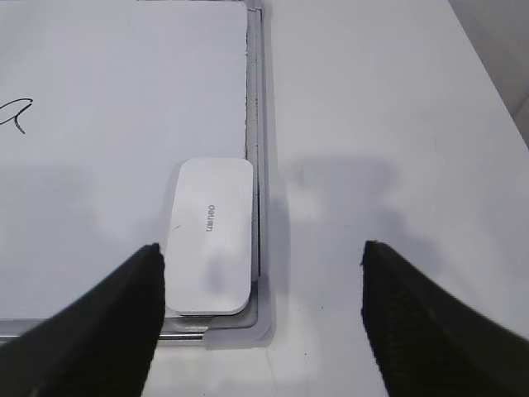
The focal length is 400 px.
distance from fingertips to the white eraser at (x=211, y=236): 17.6 cm.
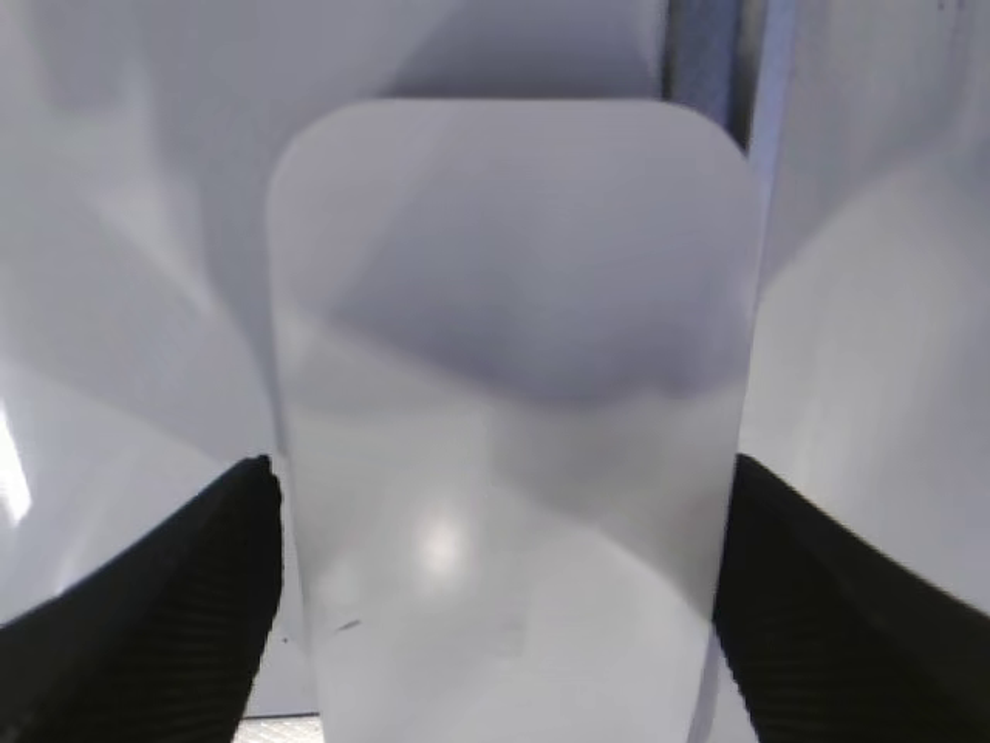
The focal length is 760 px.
distance from fingertips to the eraser at (x=511, y=356): 3.3 cm.
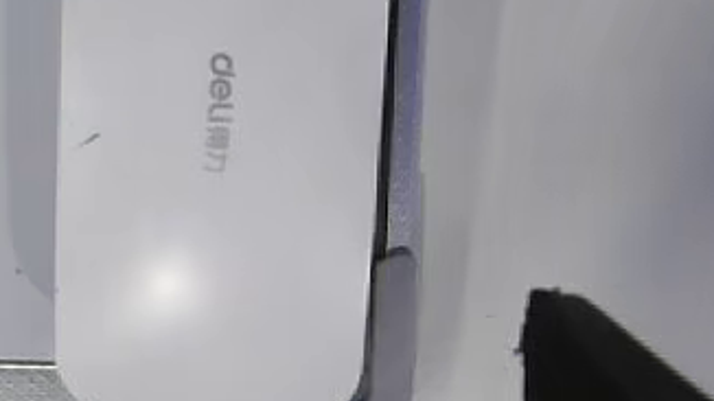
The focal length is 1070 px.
distance from fingertips to the eraser at (x=224, y=82): 8.6 cm.
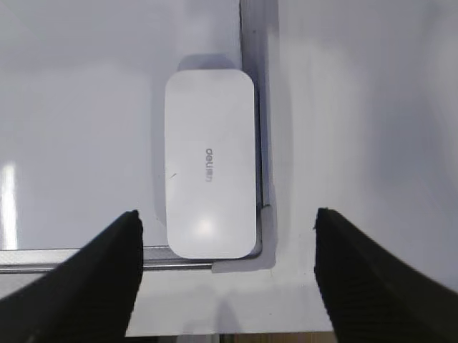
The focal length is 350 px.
distance from fingertips to the blackboard at (x=86, y=143): 18.9 cm.
